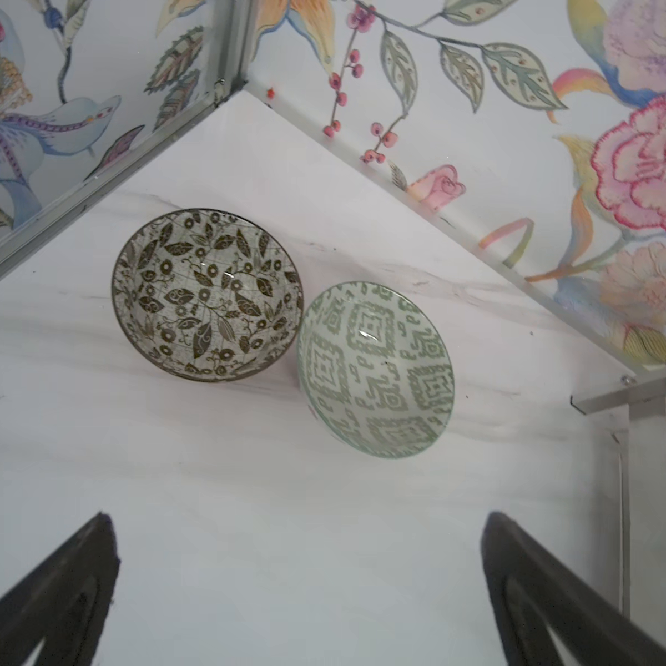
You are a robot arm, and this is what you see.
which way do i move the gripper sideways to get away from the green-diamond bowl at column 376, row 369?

left

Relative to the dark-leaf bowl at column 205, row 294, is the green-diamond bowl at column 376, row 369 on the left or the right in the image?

right

